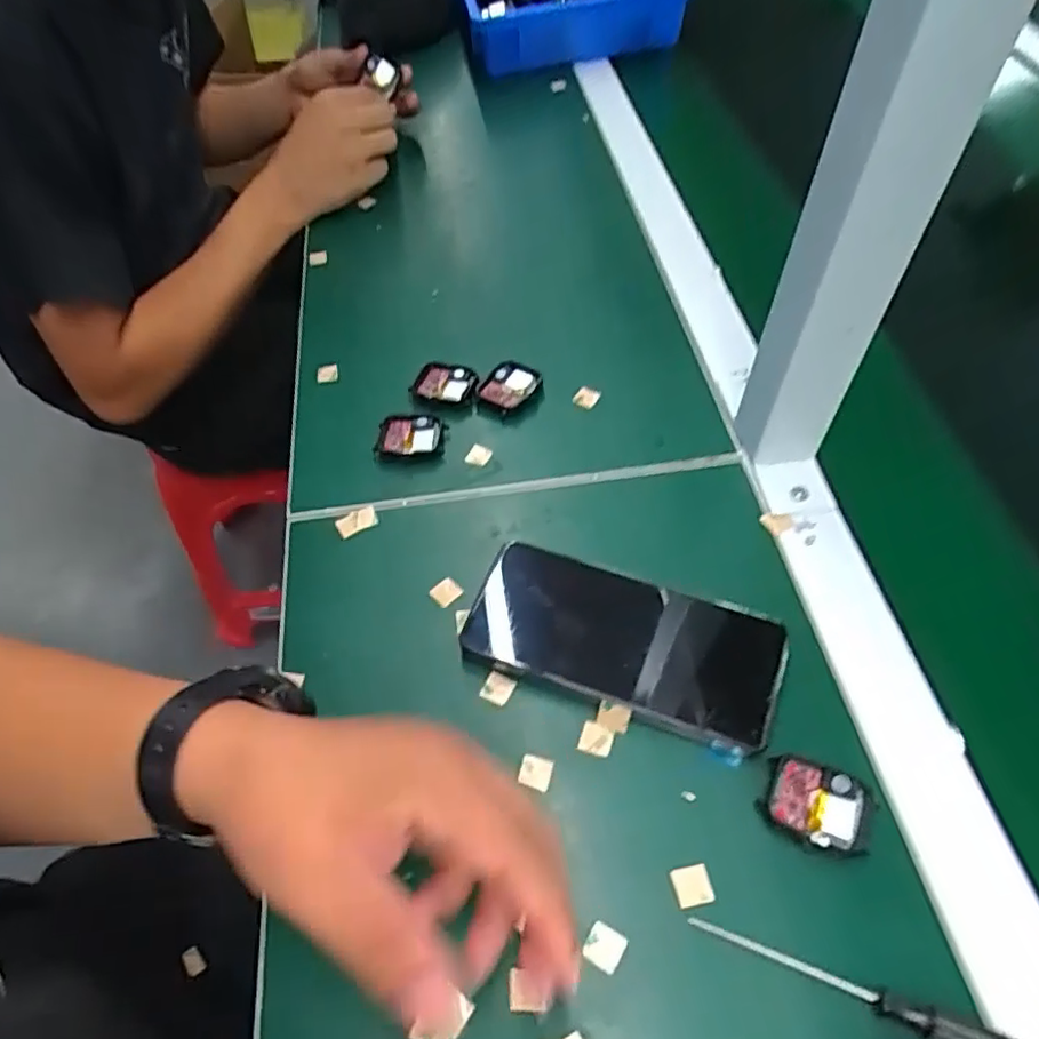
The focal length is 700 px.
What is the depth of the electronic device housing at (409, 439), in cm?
48.0
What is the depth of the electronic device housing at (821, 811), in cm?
32.4
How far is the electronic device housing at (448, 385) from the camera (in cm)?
50.3
